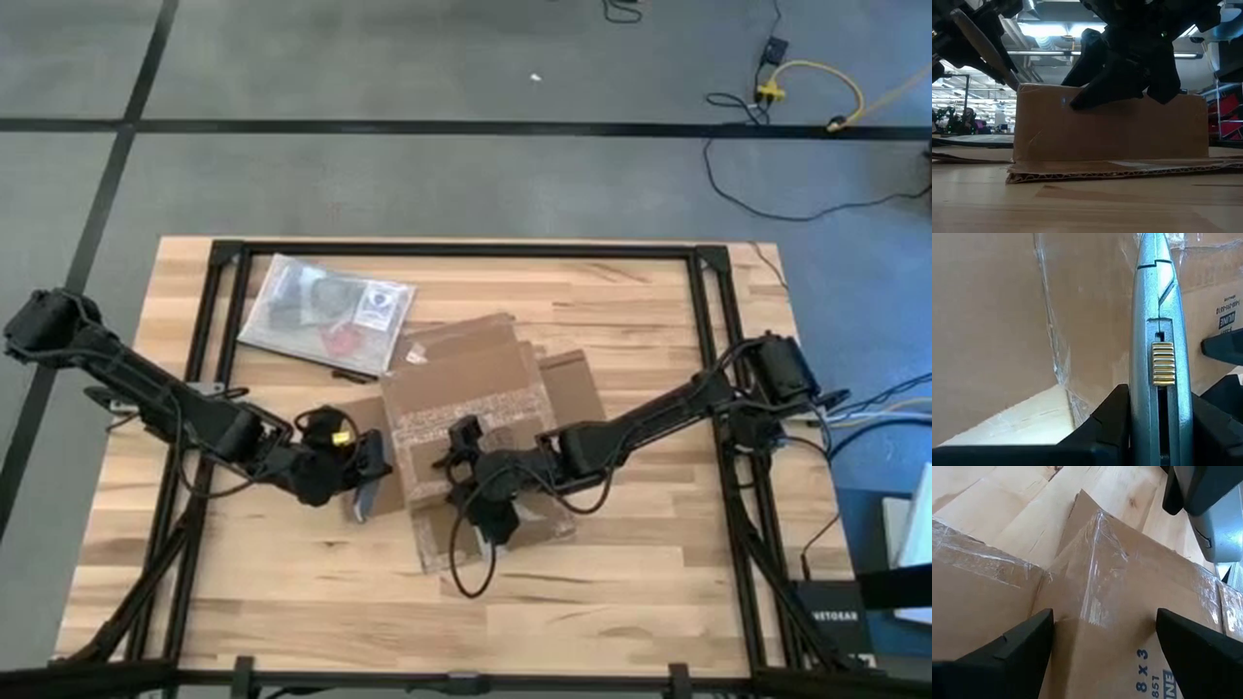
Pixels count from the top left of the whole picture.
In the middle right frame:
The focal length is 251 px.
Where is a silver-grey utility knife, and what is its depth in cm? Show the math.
Position in the image: (1155, 328)
Opposite edges: (1131, 359), (1187, 357)
Size in pixels = √((1187 - 1131)² + (359 - 357)²) = 56 px
Actual size ≈ 1.8 cm
Distance from the camera = focal length · actual size / size in pixels = 251 · 1.8 / 56 = 8.1 cm
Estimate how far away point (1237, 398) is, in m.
0.244
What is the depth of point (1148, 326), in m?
0.082
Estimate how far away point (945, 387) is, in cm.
15.3
